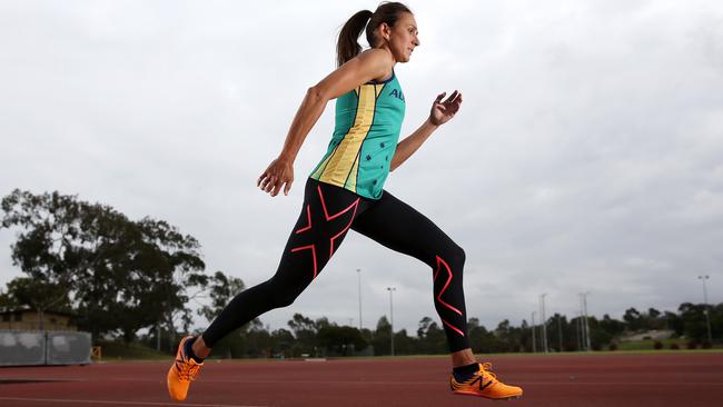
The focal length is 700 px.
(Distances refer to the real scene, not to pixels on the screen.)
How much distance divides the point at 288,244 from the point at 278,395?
3.53 m

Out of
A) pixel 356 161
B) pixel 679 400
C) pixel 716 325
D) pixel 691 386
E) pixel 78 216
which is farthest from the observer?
pixel 716 325

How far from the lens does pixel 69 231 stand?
155 ft

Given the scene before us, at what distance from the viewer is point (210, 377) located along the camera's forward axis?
456 inches

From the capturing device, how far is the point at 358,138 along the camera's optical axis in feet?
10.8

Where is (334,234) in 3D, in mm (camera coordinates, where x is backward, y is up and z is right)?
(-3197, -140, -124)

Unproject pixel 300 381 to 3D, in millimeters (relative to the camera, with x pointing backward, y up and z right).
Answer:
(-9484, -2416, -821)

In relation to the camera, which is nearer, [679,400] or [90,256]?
[679,400]

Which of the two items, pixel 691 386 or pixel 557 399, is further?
pixel 691 386

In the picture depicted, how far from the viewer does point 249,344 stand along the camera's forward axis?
7012 centimetres

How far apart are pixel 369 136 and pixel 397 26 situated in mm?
577

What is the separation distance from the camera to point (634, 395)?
6012 mm

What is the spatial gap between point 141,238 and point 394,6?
49.6m

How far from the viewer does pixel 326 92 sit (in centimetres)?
296

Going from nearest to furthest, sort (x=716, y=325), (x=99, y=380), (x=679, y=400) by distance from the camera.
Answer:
(x=679, y=400), (x=99, y=380), (x=716, y=325)

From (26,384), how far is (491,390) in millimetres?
7943

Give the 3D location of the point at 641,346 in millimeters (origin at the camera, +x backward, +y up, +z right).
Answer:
(-56156, -11455, 22419)

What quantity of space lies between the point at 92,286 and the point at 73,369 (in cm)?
3137

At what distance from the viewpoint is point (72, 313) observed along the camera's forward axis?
156 feet

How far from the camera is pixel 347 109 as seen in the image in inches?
131

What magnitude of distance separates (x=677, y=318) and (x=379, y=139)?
8085 cm

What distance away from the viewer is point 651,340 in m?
72.9

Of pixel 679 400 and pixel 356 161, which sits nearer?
pixel 356 161
